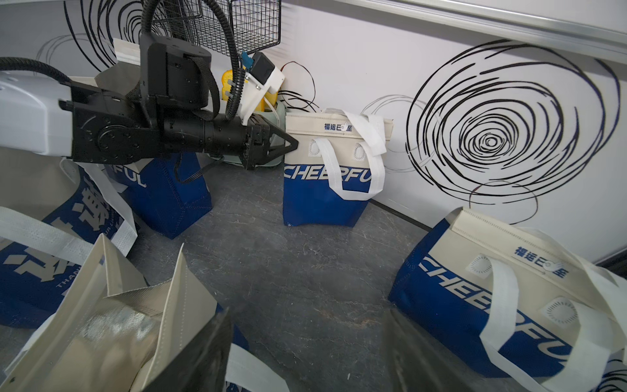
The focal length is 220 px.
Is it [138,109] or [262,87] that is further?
[262,87]

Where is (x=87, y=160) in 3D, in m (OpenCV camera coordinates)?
(-0.232, -0.034, 0.232)

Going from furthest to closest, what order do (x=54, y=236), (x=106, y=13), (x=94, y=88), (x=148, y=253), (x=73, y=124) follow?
1. (x=106, y=13)
2. (x=148, y=253)
3. (x=54, y=236)
4. (x=94, y=88)
5. (x=73, y=124)

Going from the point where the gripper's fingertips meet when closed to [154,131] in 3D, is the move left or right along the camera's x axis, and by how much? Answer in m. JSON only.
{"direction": "left", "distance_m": 0.177}

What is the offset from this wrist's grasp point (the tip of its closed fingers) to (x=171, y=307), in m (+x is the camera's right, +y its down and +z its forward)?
(-0.083, 0.013, 0.038)

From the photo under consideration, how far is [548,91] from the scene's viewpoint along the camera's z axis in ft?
1.223

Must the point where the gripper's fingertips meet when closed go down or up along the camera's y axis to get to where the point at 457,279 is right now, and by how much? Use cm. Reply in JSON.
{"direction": "down", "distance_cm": 6.0}

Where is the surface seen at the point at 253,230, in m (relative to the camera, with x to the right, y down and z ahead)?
(-0.130, 0.079, 0.529)

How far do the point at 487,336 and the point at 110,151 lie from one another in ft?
1.506

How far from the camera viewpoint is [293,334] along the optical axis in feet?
1.300

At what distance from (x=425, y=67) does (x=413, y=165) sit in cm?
21.3

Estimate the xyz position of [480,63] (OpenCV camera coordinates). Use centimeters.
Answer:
(31.6, -22.3, 39.7)

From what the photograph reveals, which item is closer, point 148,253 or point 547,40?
point 547,40

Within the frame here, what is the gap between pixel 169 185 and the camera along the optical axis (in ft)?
1.321

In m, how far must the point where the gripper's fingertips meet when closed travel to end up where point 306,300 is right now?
0.372

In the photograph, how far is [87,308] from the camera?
18.5cm

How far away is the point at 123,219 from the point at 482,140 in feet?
2.443

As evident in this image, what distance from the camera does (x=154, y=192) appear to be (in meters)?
0.382

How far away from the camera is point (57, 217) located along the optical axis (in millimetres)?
302

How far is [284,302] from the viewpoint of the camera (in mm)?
430

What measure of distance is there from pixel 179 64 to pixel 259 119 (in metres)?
0.117

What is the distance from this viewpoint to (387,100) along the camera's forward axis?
0.515m

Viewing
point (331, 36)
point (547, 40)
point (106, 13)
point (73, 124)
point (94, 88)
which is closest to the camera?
point (73, 124)

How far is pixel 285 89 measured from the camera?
2.111 ft

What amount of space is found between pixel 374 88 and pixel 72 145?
527 mm

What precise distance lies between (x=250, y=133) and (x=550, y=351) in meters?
0.462

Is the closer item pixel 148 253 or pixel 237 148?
pixel 237 148
